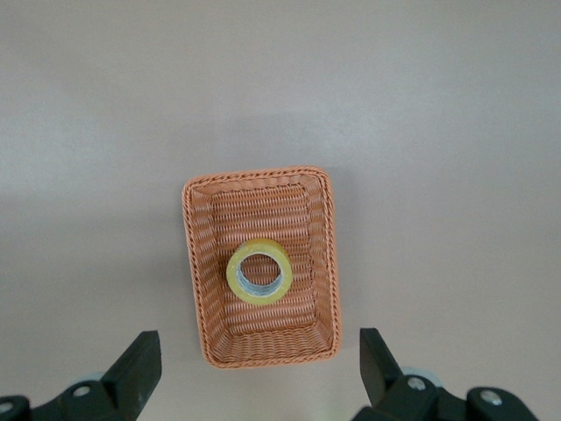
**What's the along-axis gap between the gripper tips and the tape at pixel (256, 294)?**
421 millimetres

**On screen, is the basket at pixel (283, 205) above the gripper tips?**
yes

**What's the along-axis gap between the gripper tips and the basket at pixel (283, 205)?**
448 millimetres

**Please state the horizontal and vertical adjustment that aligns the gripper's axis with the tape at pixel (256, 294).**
31 millimetres left / 135 millimetres down

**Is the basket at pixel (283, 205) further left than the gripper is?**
no

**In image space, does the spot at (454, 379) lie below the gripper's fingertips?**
yes

